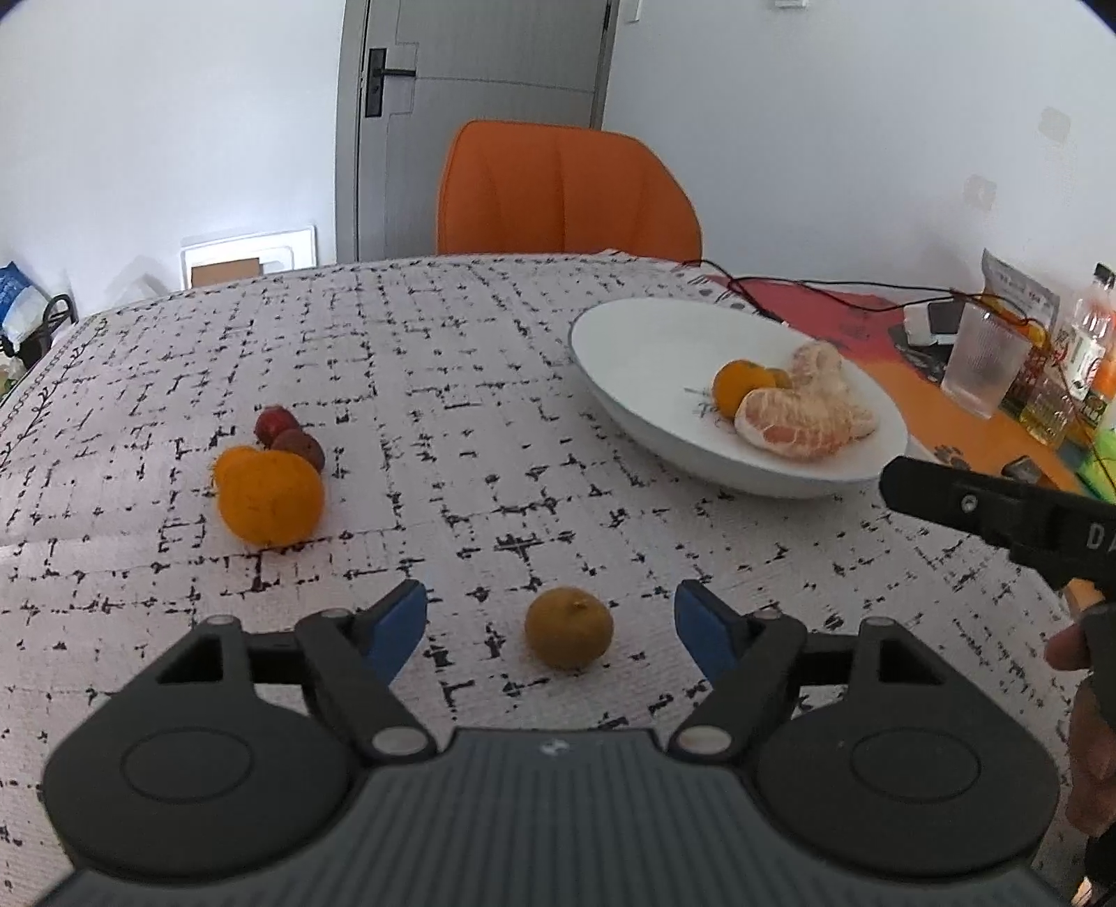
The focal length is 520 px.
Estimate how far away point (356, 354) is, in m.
0.306
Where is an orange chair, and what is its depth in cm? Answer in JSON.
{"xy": [566, 189], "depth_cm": 78.3}
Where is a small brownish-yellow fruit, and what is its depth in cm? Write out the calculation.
Location: (569, 628)
Endpoints: (536, 597), (598, 659)
Span in pixels = √((598 − 536)² + (659 − 597)²) = 88 px
True span ≈ 2.8 cm
Distance from the camera = focal length × true span / span in pixels = 520 × 2.8 / 88 = 16.5 cm
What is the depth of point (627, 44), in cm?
128.2
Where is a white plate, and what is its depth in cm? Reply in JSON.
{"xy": [628, 349], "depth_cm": 31.9}
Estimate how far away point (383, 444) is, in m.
0.248
